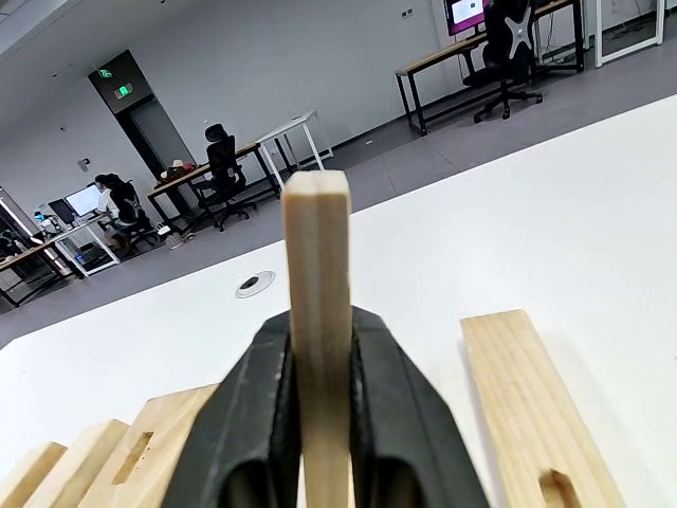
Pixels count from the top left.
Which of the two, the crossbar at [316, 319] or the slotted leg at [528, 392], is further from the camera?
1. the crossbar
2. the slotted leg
2
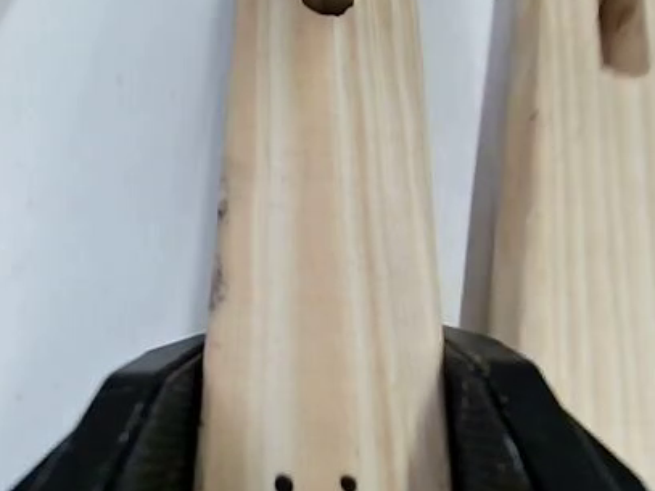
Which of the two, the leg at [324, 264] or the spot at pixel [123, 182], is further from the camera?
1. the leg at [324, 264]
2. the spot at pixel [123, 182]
2
